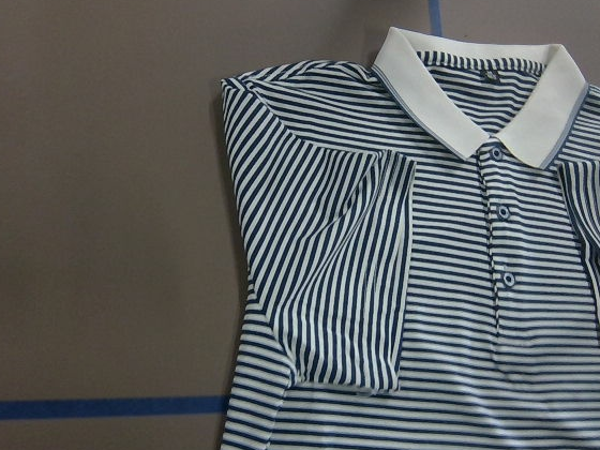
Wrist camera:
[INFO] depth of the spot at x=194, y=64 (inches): 14.1
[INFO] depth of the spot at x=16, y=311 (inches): 11.1
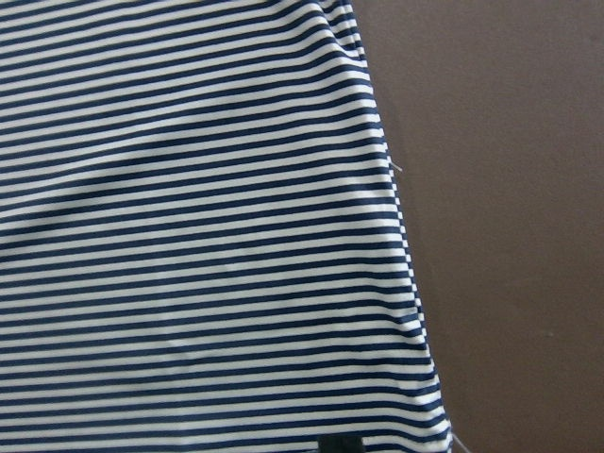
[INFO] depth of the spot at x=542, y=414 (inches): 7.4
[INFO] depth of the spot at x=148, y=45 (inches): 8.3
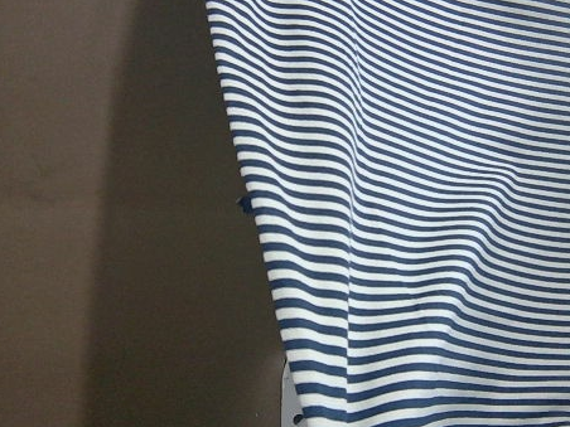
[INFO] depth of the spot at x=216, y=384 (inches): 13.4
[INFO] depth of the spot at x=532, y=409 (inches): 10.0
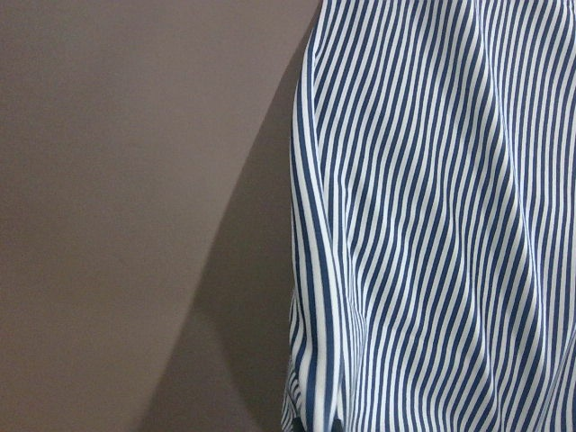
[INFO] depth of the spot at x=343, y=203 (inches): 11.0
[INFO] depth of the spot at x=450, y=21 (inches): 11.7
